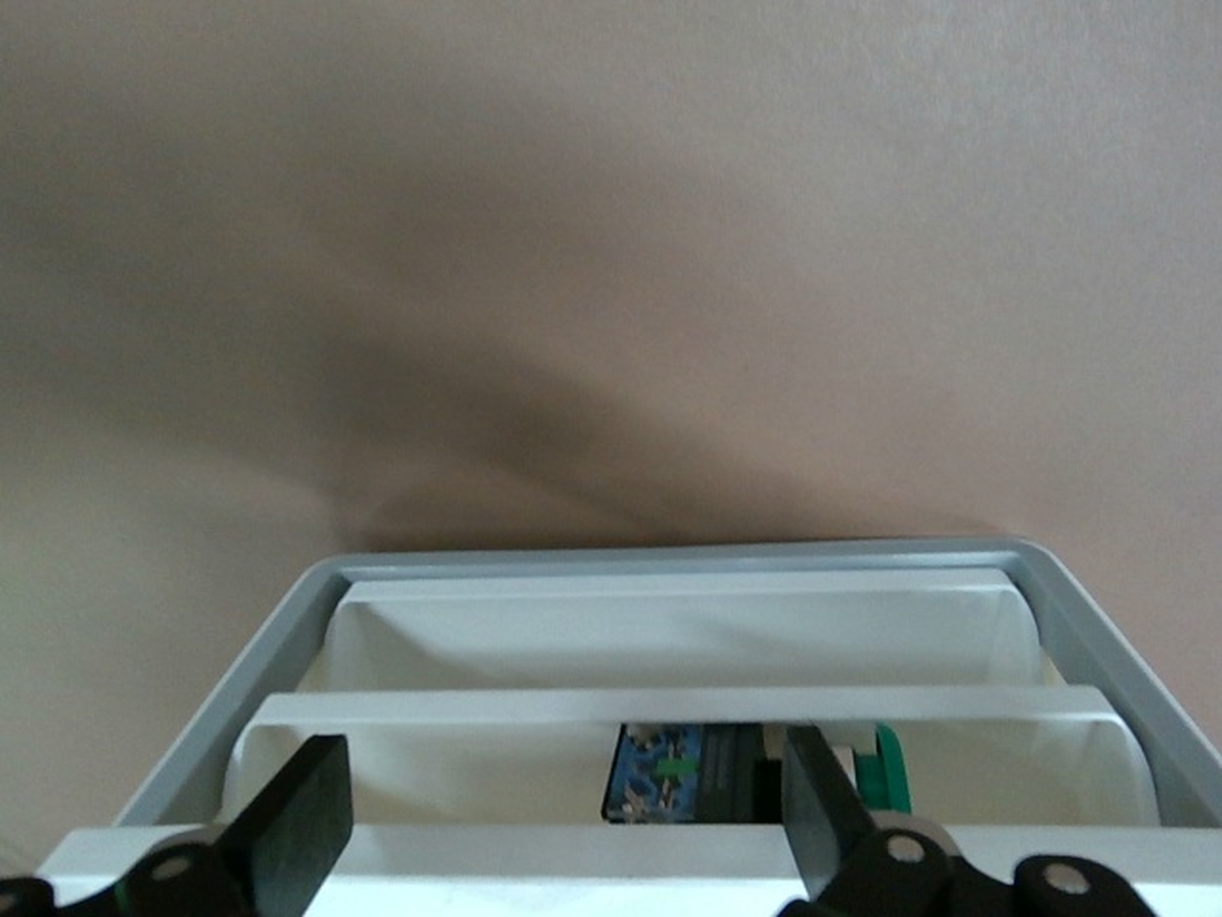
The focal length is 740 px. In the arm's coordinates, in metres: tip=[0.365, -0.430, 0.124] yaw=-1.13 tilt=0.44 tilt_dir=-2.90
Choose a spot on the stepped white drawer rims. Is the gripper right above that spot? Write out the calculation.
Stepped white drawer rims: at (478, 709)
Where the gripper would land: (618, 465)
Gap right in the picture ≈ -0.034 m
Gap up in the picture ≈ -0.033 m
Picture right, in the arm's axes = (cos(yaw), sin(yaw)) = (cos(-1.13), sin(-1.13)) = (0.427, -0.904)
Picture up, in the arm's axes = (-sin(yaw), cos(yaw)) = (0.904, 0.427)
Move = gap right · picture right + gap up · picture up = -0.034 · (0.427, -0.904) + (-0.033) · (0.904, 0.427) = (-0.044, 0.017) m
Target = tip + move = (0.365, -0.430) + (-0.044, 0.017) = (0.321, -0.413) m
Length of the move = √((-0.044)² + 0.017²) = 0.047 m
Lined up (within 0.02 m)? 0.047 ≥ 0.02, so no
